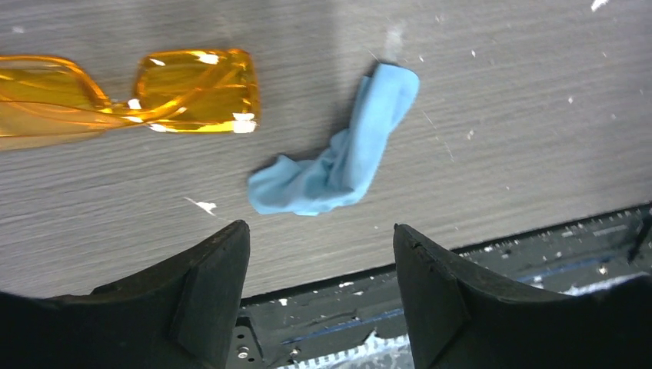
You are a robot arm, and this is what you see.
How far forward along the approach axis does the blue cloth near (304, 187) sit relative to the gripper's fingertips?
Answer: 4.5 cm
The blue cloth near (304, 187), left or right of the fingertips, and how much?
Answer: 1.0 cm to the left
